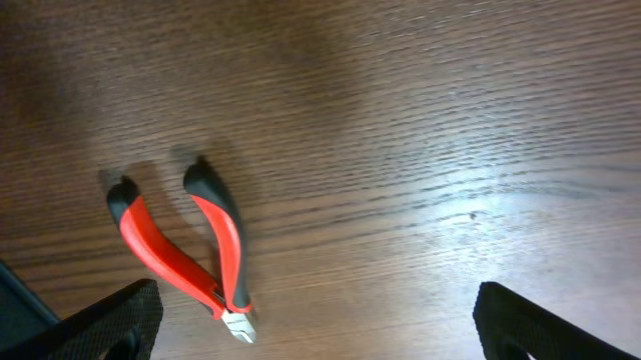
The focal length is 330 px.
The distance from the fingertips to the red pliers is 87mm.
